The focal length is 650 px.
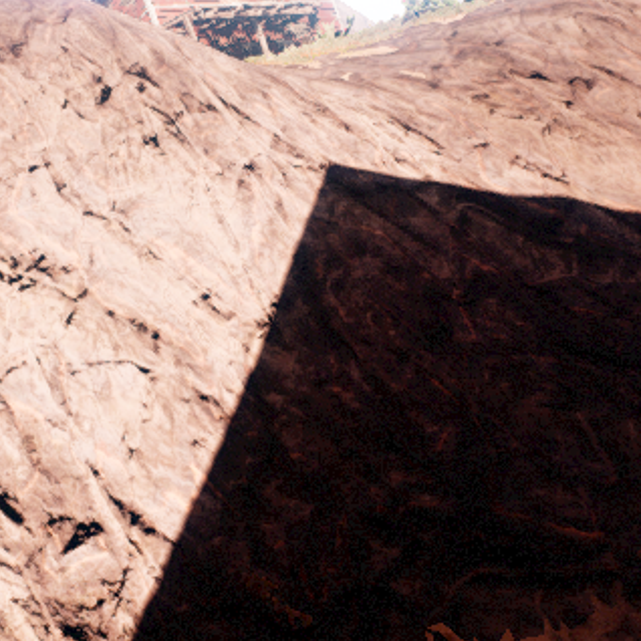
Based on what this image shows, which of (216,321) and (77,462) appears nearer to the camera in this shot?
(77,462)

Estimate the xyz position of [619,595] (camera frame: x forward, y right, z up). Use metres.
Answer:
(3.50, 1.42, -1.32)

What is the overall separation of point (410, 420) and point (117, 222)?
2790 mm

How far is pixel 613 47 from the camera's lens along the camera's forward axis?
7826mm

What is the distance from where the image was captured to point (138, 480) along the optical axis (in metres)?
3.99

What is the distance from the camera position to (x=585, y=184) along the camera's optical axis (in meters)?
6.70

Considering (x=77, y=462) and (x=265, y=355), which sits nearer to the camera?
(x=77, y=462)

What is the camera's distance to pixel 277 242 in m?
5.37

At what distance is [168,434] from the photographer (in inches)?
167

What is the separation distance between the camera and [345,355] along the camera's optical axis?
4819mm

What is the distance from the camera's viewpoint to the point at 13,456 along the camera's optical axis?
3.93 meters

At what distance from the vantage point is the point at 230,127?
6.00 meters

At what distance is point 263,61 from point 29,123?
4453 mm

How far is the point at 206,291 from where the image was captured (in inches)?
199

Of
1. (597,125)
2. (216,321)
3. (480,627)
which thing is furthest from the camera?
(597,125)

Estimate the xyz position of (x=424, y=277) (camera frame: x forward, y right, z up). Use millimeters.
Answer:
(5475, 818, 377)

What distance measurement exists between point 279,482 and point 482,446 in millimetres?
1329

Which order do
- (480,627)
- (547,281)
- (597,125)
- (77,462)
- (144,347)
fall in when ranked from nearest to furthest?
1. (480,627)
2. (77,462)
3. (144,347)
4. (547,281)
5. (597,125)

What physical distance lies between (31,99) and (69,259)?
1.95 m

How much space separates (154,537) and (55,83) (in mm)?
4361

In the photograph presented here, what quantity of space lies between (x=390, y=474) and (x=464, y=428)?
2.07 ft

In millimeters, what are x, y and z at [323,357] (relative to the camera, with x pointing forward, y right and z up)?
(4801, -7, -258)

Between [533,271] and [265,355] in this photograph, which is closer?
[265,355]
